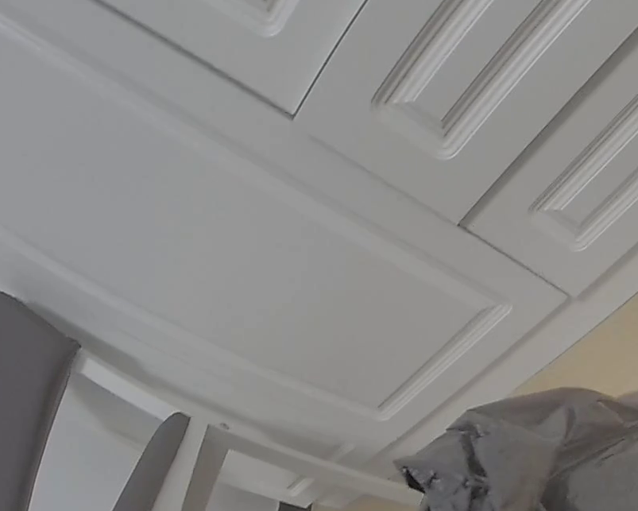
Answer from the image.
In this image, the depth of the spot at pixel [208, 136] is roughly 0.394 m.
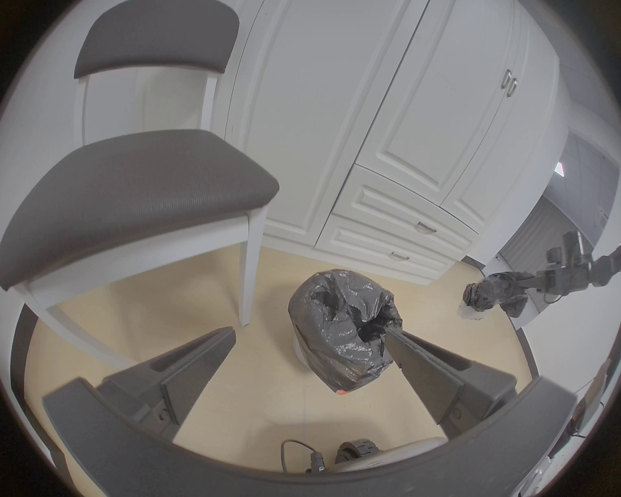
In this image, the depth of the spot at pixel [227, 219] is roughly 0.195 m.
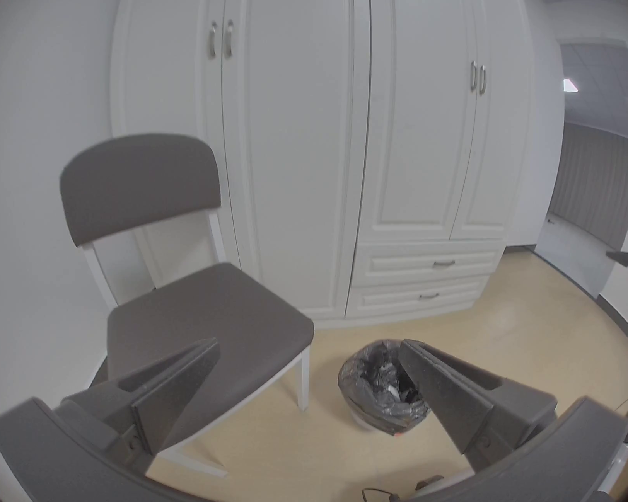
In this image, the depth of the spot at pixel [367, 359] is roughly 0.500 m.
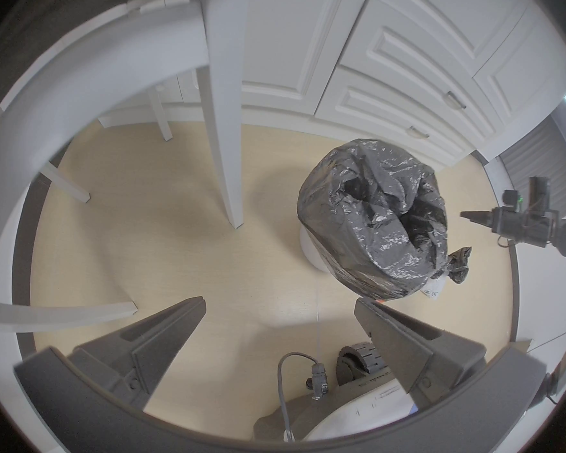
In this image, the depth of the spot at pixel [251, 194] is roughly 0.428 m.
